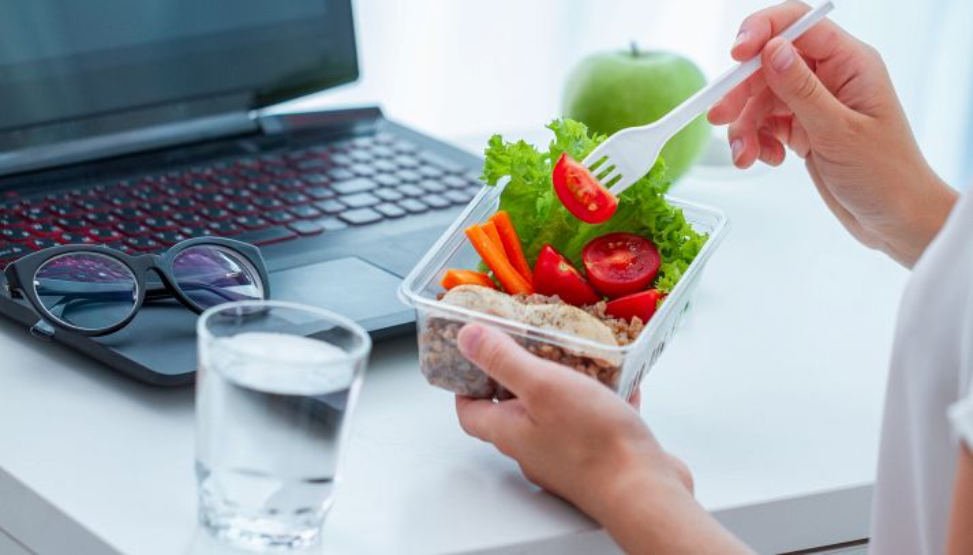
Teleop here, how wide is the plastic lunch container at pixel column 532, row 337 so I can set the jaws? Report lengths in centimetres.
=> roughly 12.9 centimetres
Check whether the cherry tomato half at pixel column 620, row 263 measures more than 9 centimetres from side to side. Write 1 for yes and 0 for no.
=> 0
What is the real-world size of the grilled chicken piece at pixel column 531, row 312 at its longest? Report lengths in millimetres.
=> roughly 81 millimetres
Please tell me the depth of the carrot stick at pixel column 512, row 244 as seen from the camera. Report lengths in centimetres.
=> roughly 100.1 centimetres
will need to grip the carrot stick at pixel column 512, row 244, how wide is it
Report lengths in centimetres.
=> roughly 0.8 centimetres
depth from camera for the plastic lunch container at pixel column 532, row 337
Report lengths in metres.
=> roughly 0.904 metres
